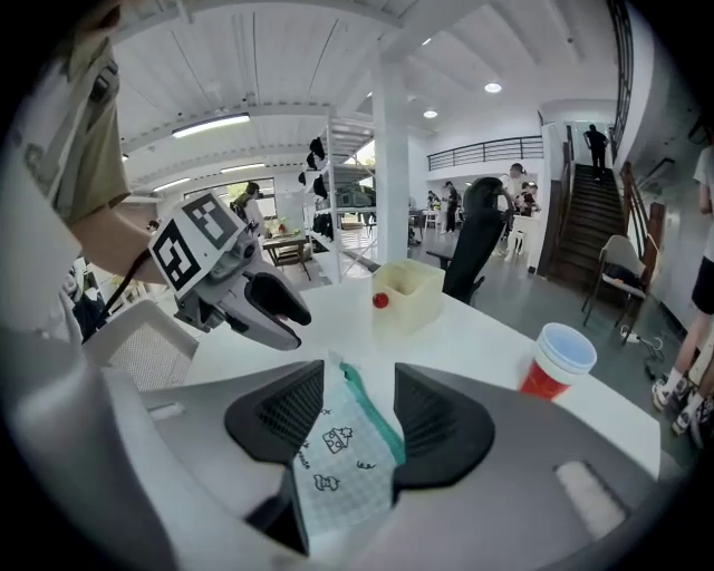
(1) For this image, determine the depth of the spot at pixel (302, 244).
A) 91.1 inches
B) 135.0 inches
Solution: A)
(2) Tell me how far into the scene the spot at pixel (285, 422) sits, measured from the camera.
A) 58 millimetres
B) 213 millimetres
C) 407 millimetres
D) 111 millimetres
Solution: A)
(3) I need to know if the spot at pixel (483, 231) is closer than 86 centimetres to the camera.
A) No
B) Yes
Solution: B)
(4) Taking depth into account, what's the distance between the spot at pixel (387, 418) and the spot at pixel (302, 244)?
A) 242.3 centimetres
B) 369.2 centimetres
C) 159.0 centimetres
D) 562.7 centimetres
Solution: A)
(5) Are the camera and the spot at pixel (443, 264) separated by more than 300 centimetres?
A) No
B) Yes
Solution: A)
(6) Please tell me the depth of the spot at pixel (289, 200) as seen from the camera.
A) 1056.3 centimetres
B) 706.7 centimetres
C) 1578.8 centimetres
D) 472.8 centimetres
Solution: D)
